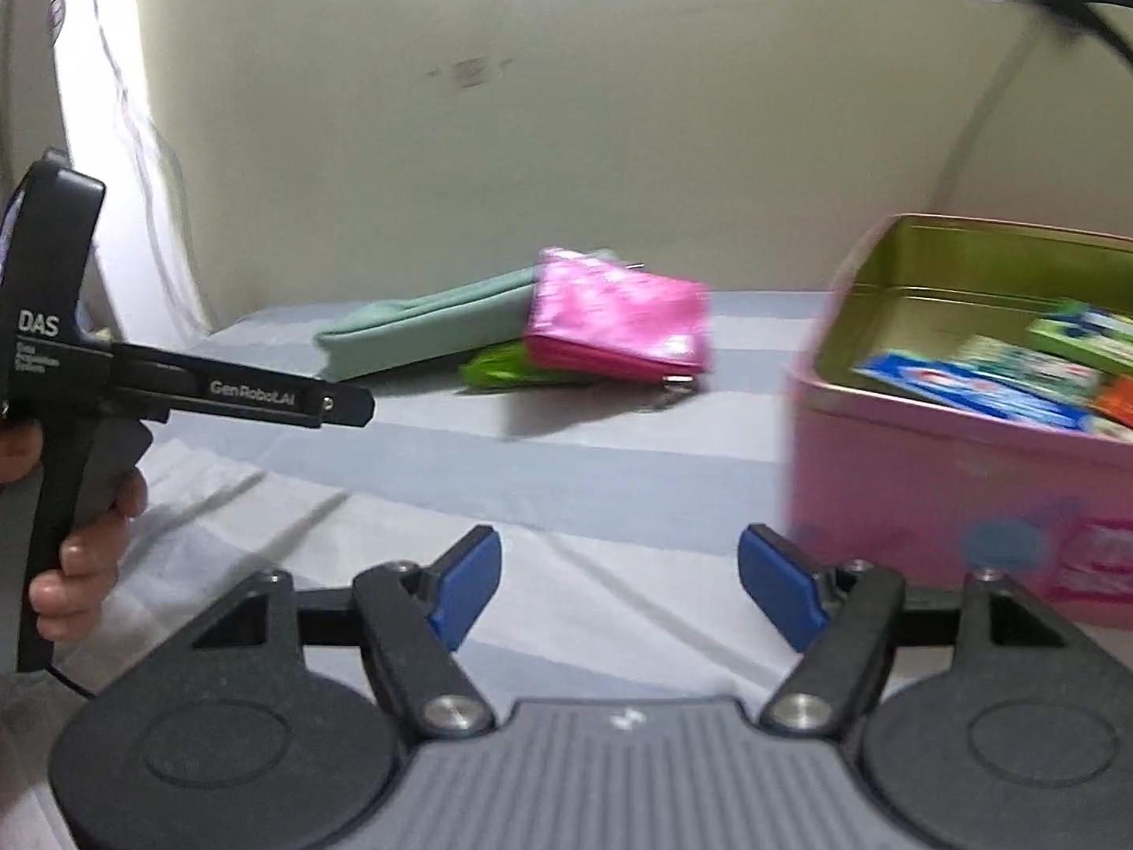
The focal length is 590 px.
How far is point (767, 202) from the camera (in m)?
0.430
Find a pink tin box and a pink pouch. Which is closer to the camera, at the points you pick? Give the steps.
Pink tin box: pixel (1107, 528), depth ≈ 11.3 cm
Pink pouch: pixel (606, 318), depth ≈ 30.9 cm
Comparison: 11.3 < 30.9
Closer: pink tin box
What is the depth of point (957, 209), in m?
0.381
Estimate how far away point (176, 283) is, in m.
0.689
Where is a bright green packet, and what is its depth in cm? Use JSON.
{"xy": [504, 364], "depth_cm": 34.8}
